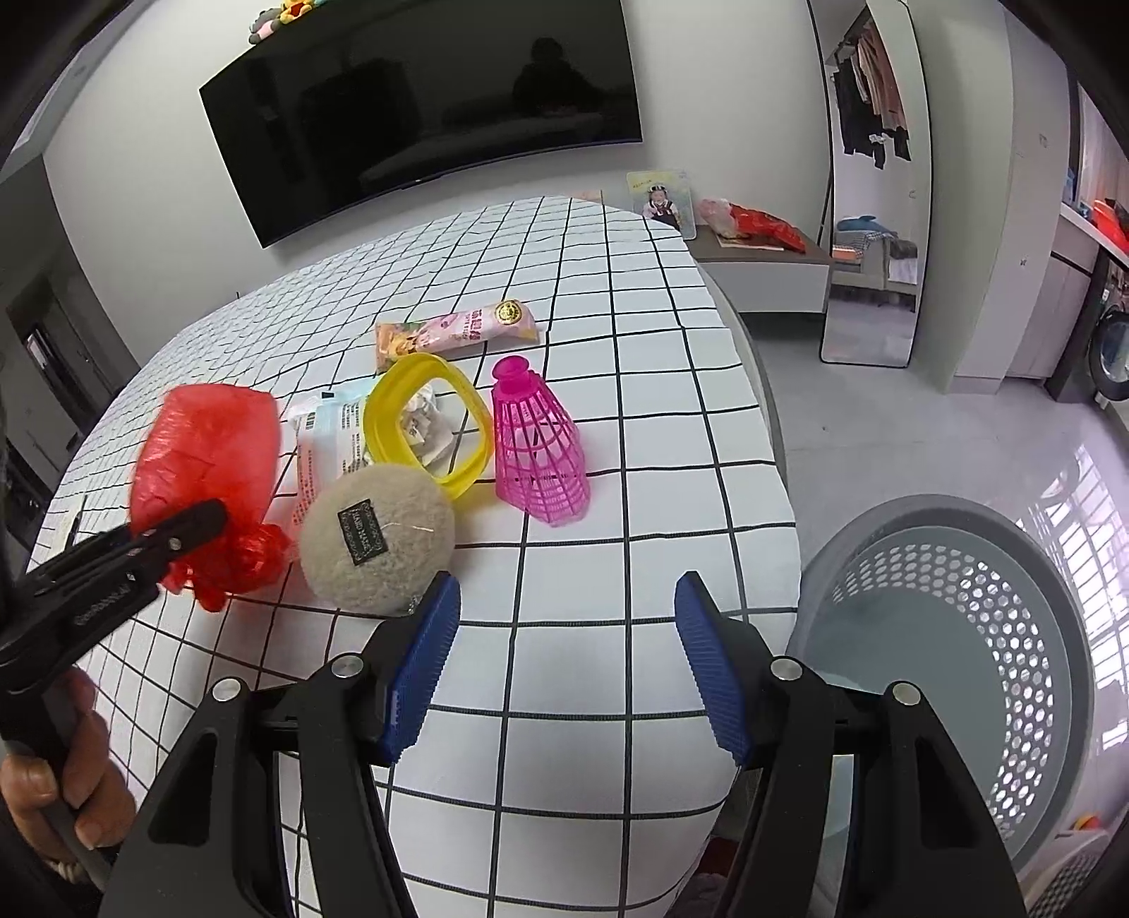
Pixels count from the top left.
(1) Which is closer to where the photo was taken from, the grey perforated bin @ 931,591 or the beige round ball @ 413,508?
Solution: The beige round ball
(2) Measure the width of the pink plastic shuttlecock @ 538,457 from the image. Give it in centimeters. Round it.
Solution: 4 cm
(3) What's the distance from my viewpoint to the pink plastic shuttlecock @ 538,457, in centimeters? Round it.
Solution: 18 cm
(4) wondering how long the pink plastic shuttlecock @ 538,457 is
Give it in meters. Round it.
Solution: 0.07 m
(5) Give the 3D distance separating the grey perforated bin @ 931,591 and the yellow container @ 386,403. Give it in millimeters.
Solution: 383 mm
